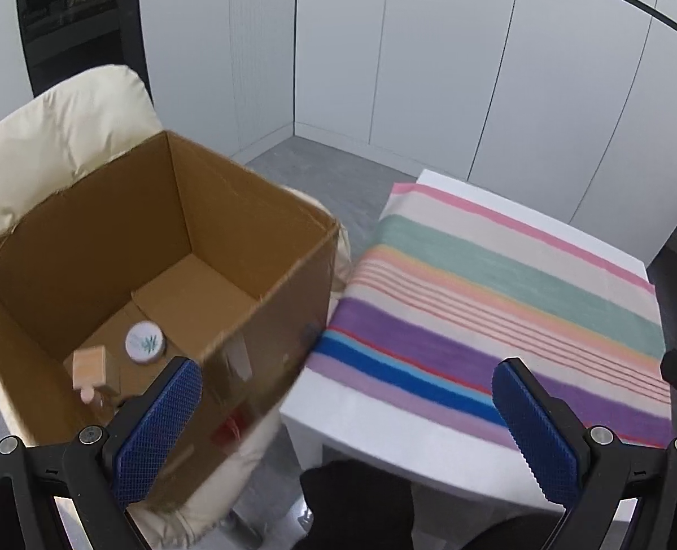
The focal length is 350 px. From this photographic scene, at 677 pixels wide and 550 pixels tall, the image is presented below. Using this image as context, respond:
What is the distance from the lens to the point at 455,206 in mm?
594

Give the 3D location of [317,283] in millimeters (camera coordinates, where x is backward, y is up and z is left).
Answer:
(-311, -8, 19)

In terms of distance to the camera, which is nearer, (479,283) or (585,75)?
(479,283)

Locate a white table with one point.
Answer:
[393, 439]

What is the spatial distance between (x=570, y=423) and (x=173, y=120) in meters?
1.281

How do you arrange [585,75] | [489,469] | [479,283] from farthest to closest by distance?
[585,75] > [479,283] > [489,469]

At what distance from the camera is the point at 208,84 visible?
1.068m

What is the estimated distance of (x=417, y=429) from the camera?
1.109 ft

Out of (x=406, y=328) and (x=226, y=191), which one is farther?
(x=406, y=328)

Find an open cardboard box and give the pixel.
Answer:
(258, 241)

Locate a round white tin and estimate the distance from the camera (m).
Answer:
(145,343), 0.394 m

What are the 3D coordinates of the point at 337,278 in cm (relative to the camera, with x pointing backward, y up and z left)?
(-49.5, -0.5, 0.1)

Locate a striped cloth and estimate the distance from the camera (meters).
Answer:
(489, 309), 0.447 meters

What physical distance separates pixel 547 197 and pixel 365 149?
2.740 feet

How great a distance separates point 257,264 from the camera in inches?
16.70

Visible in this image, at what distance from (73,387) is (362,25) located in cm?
143.5

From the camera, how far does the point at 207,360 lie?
0.655 feet

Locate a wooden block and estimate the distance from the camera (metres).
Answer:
[91,369], 0.331 metres

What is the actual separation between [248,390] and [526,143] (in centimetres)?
126.2

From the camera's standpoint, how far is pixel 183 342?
0.421 meters

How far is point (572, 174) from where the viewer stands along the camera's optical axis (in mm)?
1047

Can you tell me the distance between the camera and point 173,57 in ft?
2.863

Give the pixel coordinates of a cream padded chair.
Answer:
(9,162)
